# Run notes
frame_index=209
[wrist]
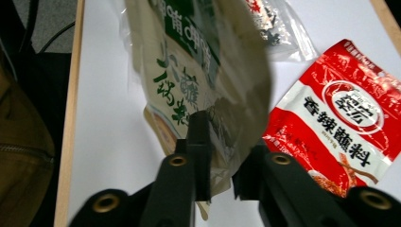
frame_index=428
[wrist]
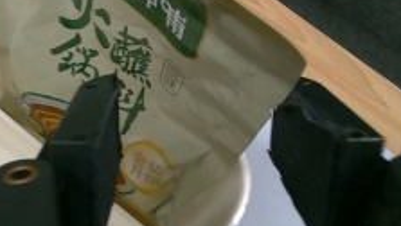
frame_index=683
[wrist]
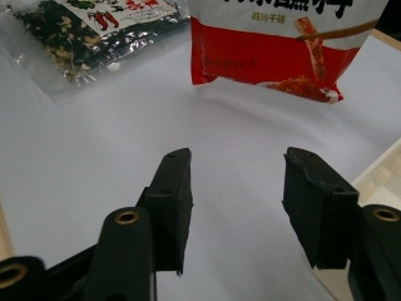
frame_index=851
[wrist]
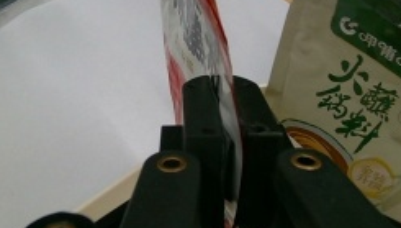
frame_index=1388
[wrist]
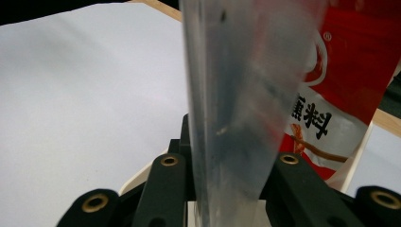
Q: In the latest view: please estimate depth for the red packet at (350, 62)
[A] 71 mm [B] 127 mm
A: B
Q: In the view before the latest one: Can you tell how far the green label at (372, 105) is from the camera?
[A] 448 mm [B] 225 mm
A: B
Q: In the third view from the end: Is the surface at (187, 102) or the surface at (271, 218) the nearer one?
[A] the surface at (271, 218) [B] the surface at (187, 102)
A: A
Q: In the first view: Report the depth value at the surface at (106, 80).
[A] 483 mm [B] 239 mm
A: B
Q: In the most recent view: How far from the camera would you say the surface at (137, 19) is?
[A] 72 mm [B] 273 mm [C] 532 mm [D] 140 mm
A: C
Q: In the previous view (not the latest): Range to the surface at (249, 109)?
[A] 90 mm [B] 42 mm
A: A
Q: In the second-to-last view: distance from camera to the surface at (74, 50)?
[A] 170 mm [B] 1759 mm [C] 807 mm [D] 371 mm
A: D
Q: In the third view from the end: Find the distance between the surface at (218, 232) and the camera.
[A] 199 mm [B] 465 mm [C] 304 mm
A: A
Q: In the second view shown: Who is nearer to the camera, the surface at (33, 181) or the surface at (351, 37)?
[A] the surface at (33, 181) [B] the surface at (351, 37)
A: A
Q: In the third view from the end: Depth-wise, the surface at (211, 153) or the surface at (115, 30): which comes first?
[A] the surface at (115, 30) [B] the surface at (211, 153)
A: B
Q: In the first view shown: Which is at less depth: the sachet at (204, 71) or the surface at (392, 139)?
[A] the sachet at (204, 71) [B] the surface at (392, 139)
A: A
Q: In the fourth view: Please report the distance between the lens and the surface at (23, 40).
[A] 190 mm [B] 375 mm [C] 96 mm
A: B
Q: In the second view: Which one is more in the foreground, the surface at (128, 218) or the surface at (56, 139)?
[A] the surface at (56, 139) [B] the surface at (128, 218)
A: A
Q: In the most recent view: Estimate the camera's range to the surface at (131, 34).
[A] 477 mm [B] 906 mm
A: A
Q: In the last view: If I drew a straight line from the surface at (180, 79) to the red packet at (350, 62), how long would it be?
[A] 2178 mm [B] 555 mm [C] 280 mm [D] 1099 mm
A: C
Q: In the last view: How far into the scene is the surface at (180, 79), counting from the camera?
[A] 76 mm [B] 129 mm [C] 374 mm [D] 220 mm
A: C
